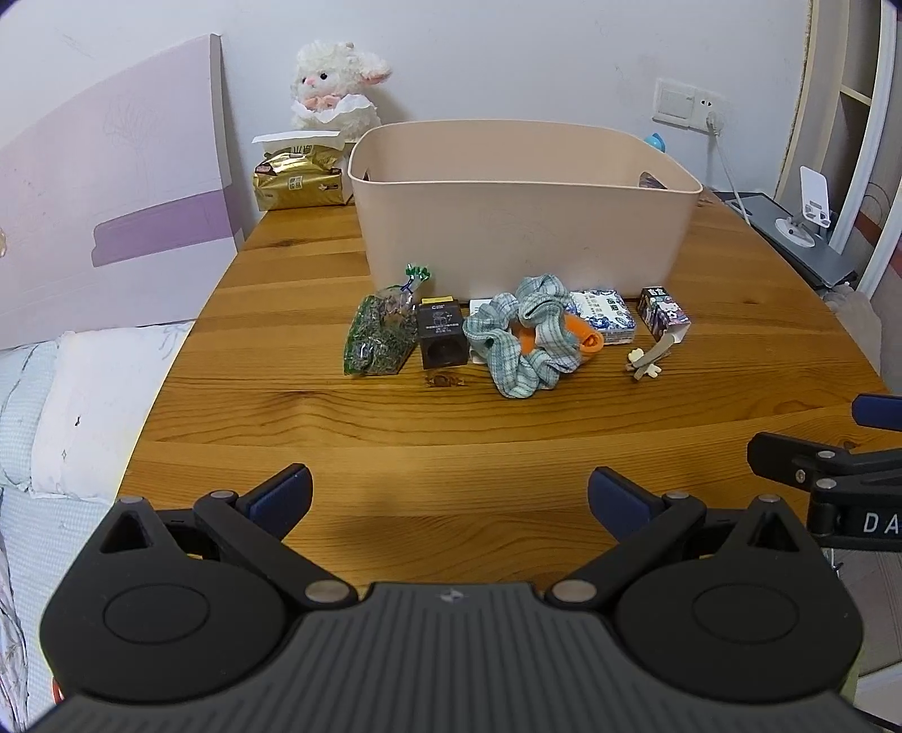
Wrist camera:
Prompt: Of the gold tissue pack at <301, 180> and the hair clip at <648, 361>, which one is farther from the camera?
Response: The gold tissue pack.

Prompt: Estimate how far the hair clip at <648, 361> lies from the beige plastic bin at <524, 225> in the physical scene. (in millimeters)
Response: 136 millimeters.

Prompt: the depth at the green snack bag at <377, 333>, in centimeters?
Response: 28.4 centimeters.

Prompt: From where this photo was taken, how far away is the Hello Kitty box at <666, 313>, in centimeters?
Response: 31.1 centimeters.

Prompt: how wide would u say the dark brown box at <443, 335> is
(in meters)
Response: 0.030 meters.

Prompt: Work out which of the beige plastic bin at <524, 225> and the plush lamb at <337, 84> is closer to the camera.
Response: The beige plastic bin.

